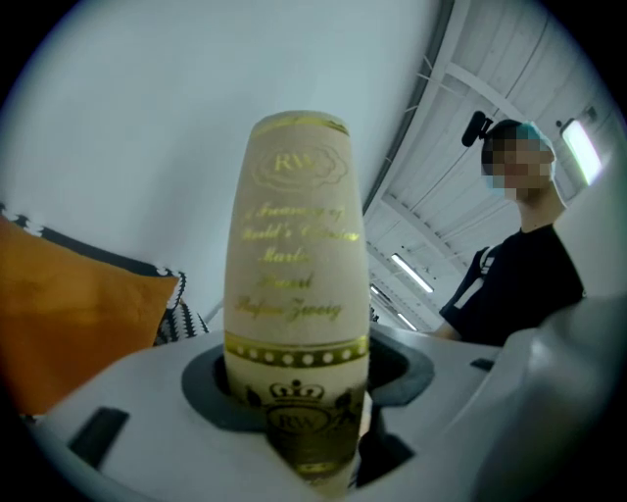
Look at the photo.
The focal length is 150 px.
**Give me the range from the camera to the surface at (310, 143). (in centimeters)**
about 6.5 centimeters

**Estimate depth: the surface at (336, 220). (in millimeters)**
about 62 millimeters

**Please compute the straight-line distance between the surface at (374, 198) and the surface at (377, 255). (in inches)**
about 79.0 inches

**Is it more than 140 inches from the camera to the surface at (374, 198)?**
no

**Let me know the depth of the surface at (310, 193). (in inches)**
about 2.4 inches

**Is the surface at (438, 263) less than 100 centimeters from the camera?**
no

